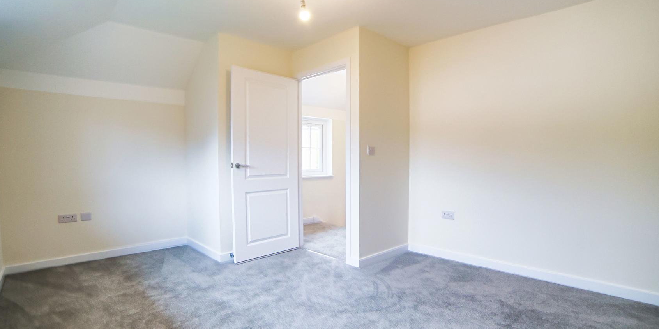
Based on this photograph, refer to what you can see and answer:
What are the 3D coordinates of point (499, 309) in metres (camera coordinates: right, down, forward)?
(1.23, 1.04, 2.18)

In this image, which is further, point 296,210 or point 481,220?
point 296,210

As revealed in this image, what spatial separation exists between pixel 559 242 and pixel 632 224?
515mm

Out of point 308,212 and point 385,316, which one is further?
point 308,212

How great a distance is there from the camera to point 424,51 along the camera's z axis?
3.50 metres

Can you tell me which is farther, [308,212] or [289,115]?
[308,212]

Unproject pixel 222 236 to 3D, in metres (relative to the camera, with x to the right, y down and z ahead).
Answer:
(-1.11, 0.75, 3.35)

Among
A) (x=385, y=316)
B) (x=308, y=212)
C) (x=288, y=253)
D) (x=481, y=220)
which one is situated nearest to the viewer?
(x=385, y=316)

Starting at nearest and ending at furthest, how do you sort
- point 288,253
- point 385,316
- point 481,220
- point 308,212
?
1. point 385,316
2. point 481,220
3. point 288,253
4. point 308,212

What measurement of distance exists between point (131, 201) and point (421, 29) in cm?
370

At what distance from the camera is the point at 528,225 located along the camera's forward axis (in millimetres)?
2781

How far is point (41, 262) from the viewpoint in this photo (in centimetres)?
324

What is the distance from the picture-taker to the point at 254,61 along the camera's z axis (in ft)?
11.7

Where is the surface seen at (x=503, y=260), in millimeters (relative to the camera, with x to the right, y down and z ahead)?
(1680, 927, 2929)

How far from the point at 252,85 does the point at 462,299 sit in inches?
111

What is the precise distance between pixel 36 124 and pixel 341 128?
157 inches

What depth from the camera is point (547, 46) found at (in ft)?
8.75

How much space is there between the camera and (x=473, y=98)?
3115 mm

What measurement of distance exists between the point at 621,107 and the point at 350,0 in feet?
7.49

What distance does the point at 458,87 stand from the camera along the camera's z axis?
322 centimetres

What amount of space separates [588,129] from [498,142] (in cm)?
70

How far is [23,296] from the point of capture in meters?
2.60

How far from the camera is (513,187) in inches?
113
